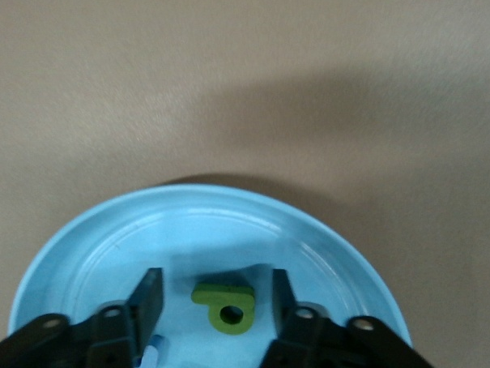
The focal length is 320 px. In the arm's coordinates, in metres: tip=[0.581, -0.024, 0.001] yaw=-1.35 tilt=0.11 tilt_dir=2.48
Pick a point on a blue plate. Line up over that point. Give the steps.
Blue plate: pixel (194, 230)
Going straight down, the gripper lands at: (216, 295)
Gap right in the picture ≈ -0.010 m
Gap up in the picture ≈ 0.035 m
Picture right, in the arm's axes = (cos(yaw), sin(yaw)) = (cos(-1.35), sin(-1.35)) = (0.219, -0.976)
Picture up, in the arm's axes = (-sin(yaw), cos(yaw)) = (0.976, 0.219)
Move = gap right * picture right + gap up * picture up = -0.010 * (0.219, -0.976) + 0.035 * (0.976, 0.219) = (0.032, 0.017) m
Goal = tip + move = (0.581, -0.024) + (0.032, 0.017) = (0.613, -0.007) m
Length of the move = sqrt(0.032^2 + 0.017^2) = 0.036 m
Already lined up (within 0.02 m)? 0.036 >= 0.02, so no
